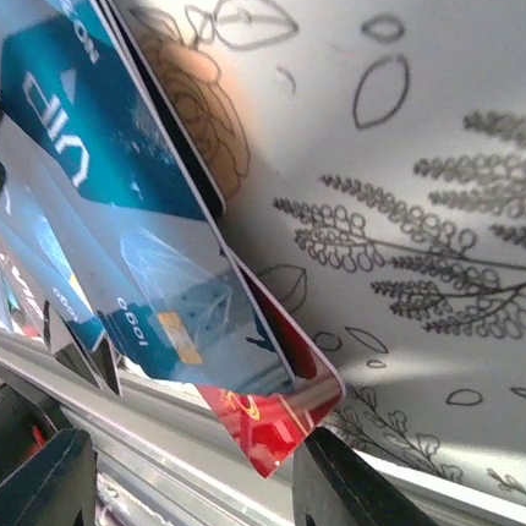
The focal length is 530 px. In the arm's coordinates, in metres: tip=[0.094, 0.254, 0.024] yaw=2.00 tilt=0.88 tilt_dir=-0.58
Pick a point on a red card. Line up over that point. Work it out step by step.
Red card: at (274, 418)
Where the gripper would land: (242, 417)
Offset right in the picture ~ 0.006 m
Offset up in the picture ~ 0.007 m
Picture right, in the arm's axes = (cos(yaw), sin(yaw)) = (cos(2.00), sin(2.00)) = (-0.416, 0.909)
Picture up, in the arm's axes = (-sin(yaw), cos(yaw)) = (-0.909, -0.416)
Move = offset right * picture right + offset up * picture up = 0.006 * (-0.416, 0.909) + 0.007 * (-0.909, -0.416) = (-0.009, 0.003) m
Goal = tip + move = (0.094, 0.254) + (-0.009, 0.003) = (0.085, 0.257) m
Distance to move = sqrt((-0.009)**2 + 0.003**2) = 0.009 m
Lined up before the move (within 0.02 m)? 0.009 < 0.02, so yes
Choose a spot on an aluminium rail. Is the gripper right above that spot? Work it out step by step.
Aluminium rail: at (184, 426)
Where the gripper would land: (242, 417)
Offset right in the picture ~ -0.036 m
Offset up in the picture ~ -0.084 m
Picture right, in the arm's axes = (cos(yaw), sin(yaw)) = (cos(2.00), sin(2.00)) = (-0.416, 0.909)
Picture up, in the arm's axes = (-sin(yaw), cos(yaw)) = (-0.909, -0.416)
Move = offset right * picture right + offset up * picture up = -0.036 * (-0.416, 0.909) + (-0.084) * (-0.909, -0.416) = (0.091, 0.002) m
Goal = tip + move = (0.094, 0.254) + (0.091, 0.002) = (0.185, 0.256) m
Distance to move = sqrt(0.091**2 + 0.002**2) = 0.091 m
Lined up (within 0.02 m)? 0.091 >= 0.02, so no
